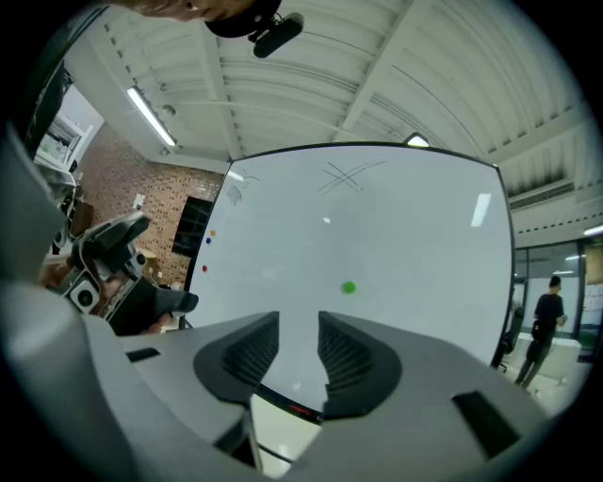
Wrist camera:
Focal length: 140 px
[request] Point <322, 234> — depth?
Options: 42 cm | 24 cm
[reply] 42 cm
[request] Point <366, 124> — depth?
Options: 139 cm | 90 cm
[reply] 139 cm
[request] Point <245, 216> — depth?
Options: 79 cm | 112 cm | 56 cm | 158 cm
[reply] 56 cm
[request] Point <418, 186> — depth?
Options: 34 cm | 70 cm
[reply] 34 cm
[request] Point <286, 209> — depth?
Options: 23 cm | 49 cm
[reply] 49 cm
[request] Point <368, 339> — depth?
Options: 10 cm | 6 cm
[reply] 6 cm
